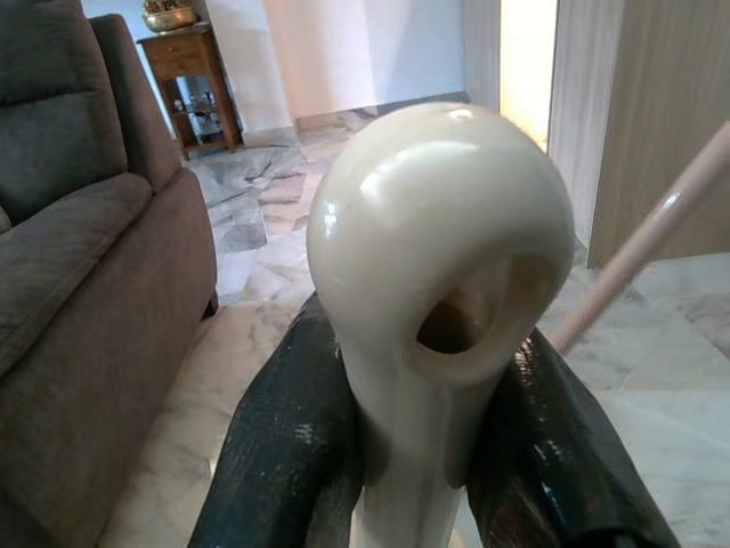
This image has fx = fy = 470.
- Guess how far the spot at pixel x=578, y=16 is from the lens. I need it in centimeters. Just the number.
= 122.8
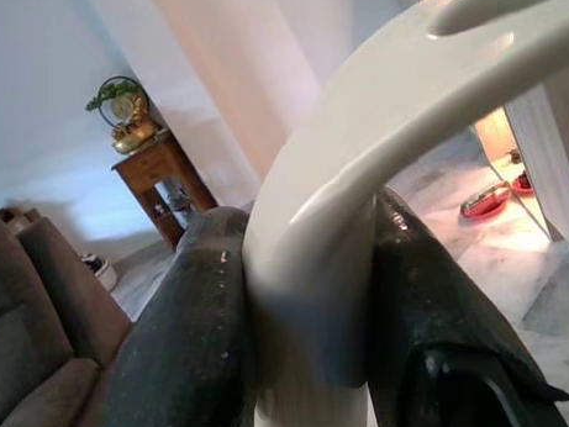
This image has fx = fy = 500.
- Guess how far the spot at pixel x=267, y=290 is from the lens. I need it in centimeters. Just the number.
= 6.6
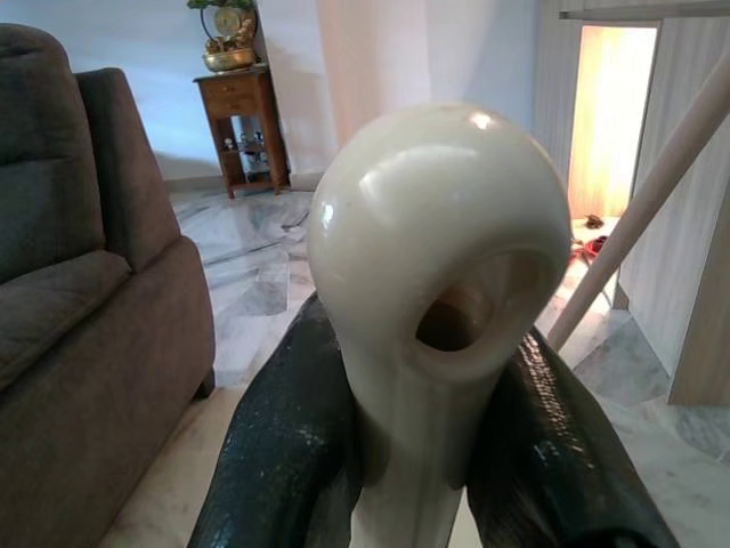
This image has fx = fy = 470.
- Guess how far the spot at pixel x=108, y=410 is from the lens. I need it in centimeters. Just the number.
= 81.1
